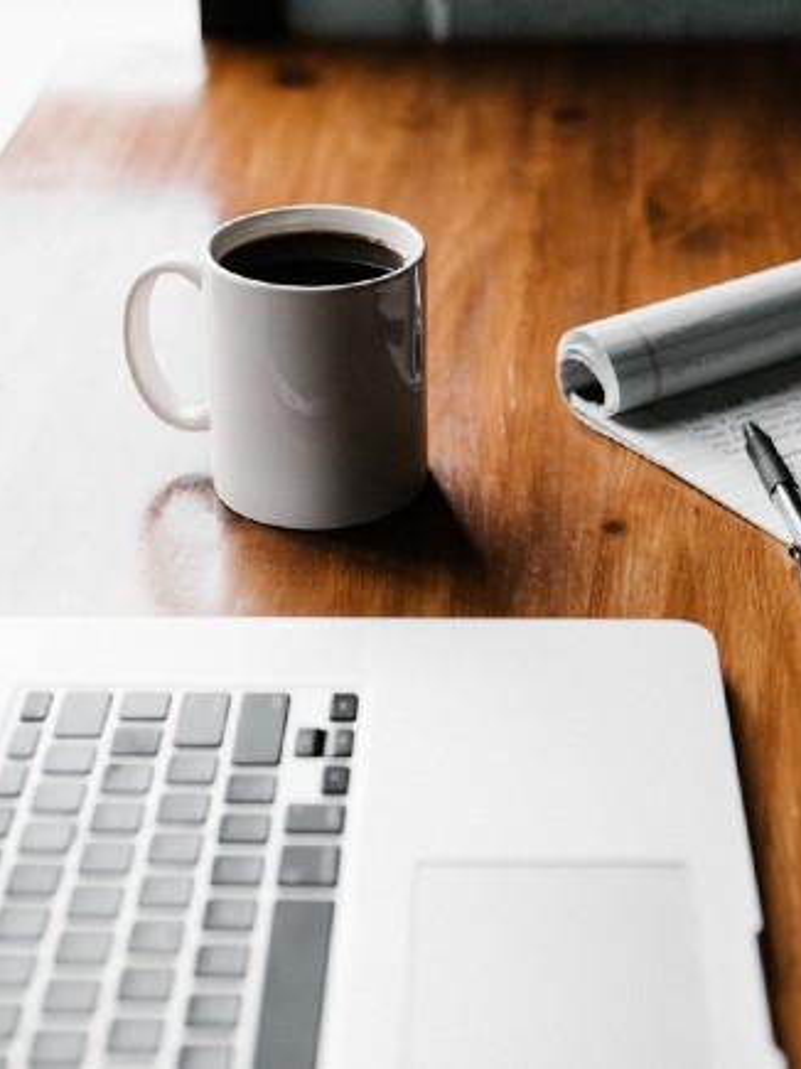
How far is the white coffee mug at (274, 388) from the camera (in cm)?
76.3
